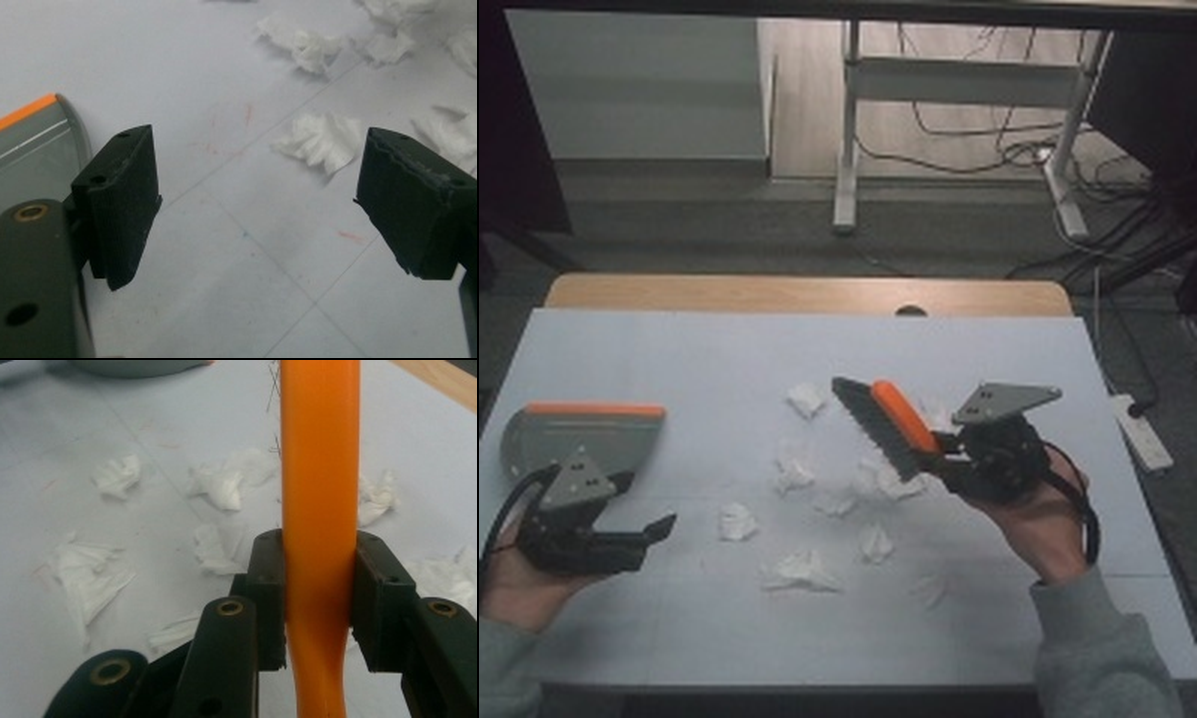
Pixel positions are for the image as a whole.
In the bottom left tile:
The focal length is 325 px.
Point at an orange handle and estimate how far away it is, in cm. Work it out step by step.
Location: (319, 472)
Endpoints: (283, 539), (355, 539)
Apparent size = 355 - 283 = 72 px
Physical size ≈ 2.0 cm
Distance = focal length · physical size / apparent size = 325 · 2.0 / 72 = 9.0 cm
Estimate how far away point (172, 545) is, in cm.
24.1
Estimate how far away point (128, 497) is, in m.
0.262
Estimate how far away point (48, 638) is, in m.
0.202
